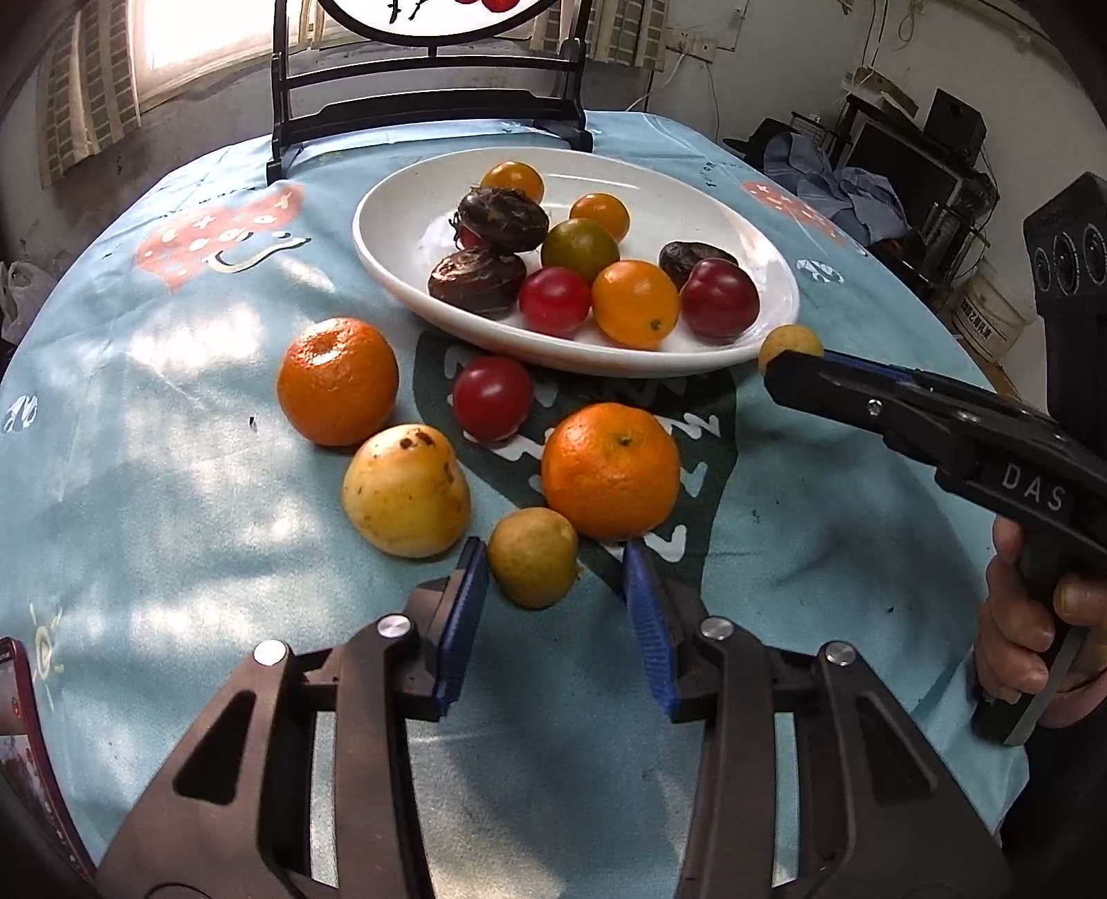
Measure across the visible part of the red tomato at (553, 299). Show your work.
True size ≈ 3.0 cm
Edges: (519, 291), (589, 309)
Apparent size = √((589 - 519)² + (309 - 291)²) = 72 px
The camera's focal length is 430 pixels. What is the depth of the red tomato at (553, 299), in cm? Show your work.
Distance from the camera = focal length · true size / apparent size = 430 · 3.0 / 72 = 17.9 cm
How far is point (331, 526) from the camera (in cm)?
12.5
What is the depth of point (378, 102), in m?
0.332
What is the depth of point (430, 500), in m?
0.110
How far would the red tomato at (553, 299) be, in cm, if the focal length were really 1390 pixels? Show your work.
Distance from the camera = focal length · true size / apparent size = 1390 · 3.0 / 72 = 57.9 cm
